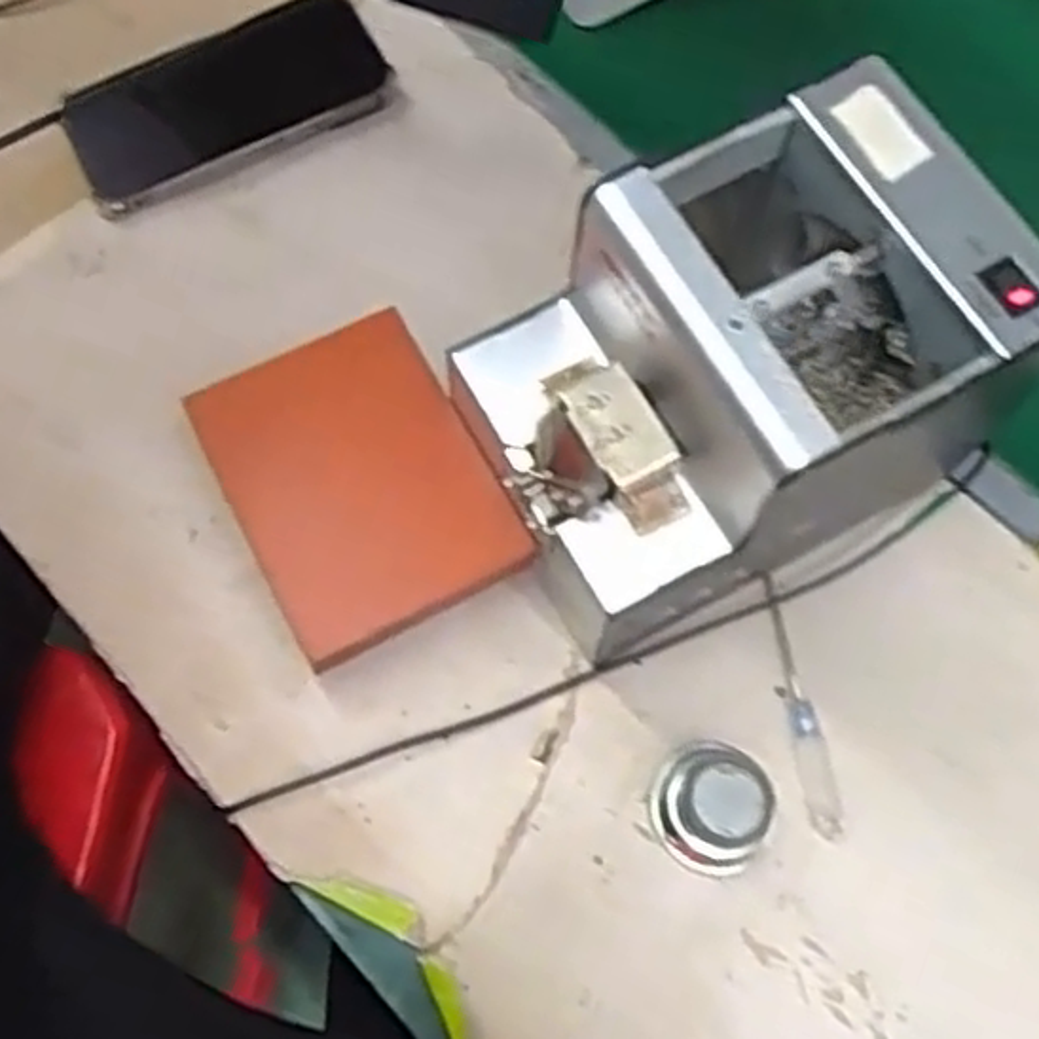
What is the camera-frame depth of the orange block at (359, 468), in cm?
48.3
